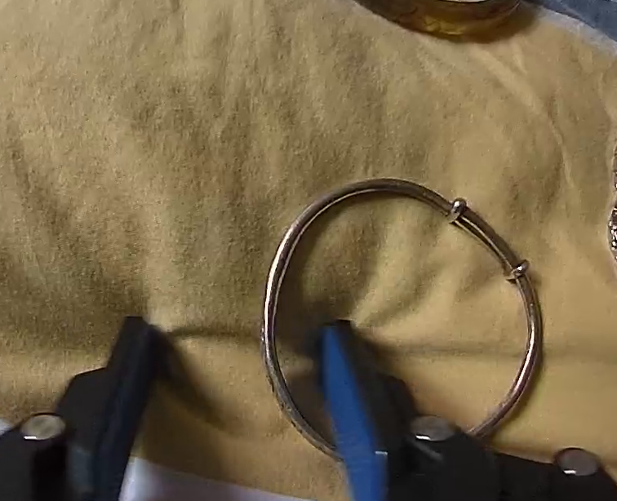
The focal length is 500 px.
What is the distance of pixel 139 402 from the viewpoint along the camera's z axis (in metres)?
0.087

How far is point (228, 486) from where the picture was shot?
0.304ft

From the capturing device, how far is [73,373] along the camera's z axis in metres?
0.093

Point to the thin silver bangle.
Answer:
(525,286)

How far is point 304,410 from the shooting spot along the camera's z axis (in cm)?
10.1

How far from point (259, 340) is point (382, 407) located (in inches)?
1.18

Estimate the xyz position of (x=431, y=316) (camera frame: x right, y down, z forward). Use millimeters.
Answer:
(28, 15, 110)

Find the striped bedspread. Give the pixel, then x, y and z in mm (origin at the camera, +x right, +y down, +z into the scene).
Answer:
[64,105], at (-59, -35, 108)

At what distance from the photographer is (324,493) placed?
0.094 meters

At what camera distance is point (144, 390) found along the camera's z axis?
0.294 ft

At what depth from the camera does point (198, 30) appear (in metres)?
0.120

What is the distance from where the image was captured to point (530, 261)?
11.7cm

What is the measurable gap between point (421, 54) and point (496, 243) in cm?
5.7

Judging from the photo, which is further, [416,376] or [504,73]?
[504,73]

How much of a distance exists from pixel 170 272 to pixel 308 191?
0.117 ft

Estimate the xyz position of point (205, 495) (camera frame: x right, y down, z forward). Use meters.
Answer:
(-0.019, 0.050, 0.091)

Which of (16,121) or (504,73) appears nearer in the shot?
(16,121)

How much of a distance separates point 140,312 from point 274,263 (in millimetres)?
30
